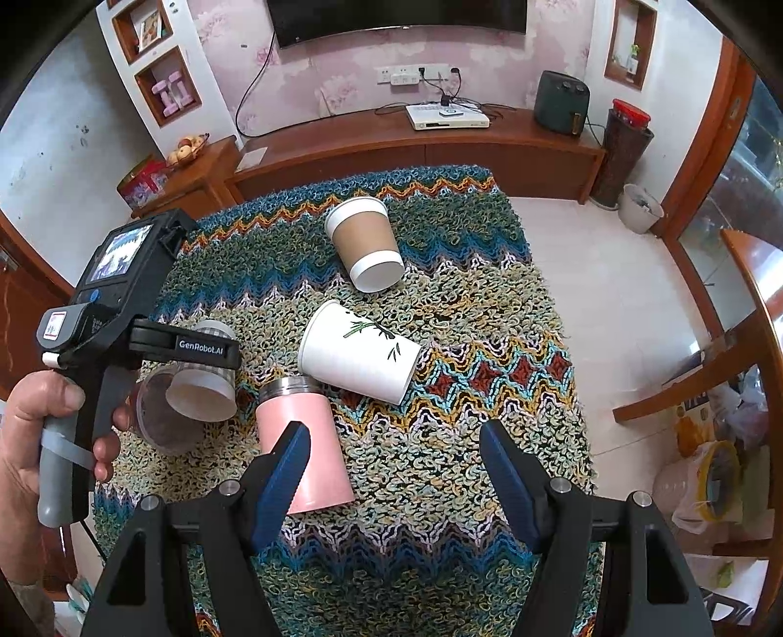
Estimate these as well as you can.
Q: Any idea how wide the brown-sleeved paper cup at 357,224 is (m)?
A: 0.057 m.
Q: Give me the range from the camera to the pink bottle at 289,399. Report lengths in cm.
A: 21.3 cm.
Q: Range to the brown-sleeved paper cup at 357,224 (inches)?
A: 10.9 in.
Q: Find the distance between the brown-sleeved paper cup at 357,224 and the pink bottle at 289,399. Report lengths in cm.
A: 17.6 cm.
